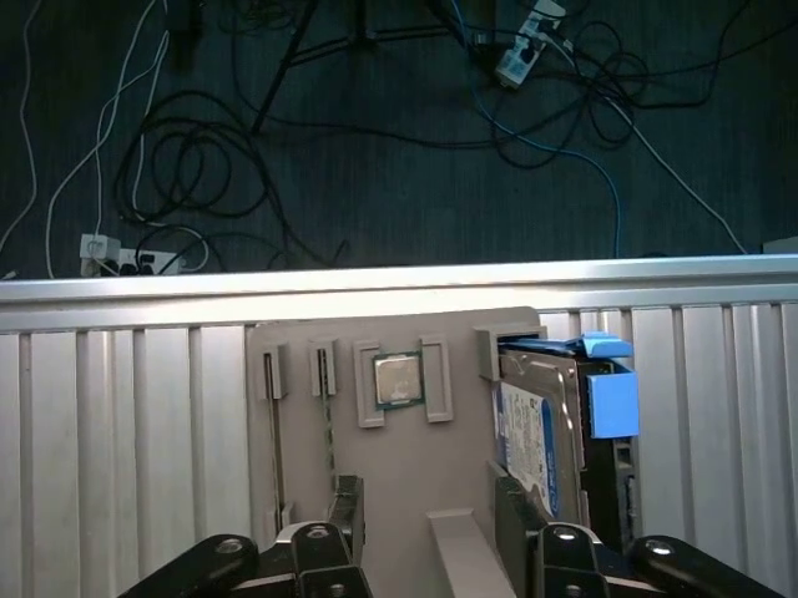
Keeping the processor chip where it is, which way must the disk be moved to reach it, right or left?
left
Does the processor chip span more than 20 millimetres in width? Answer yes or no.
yes
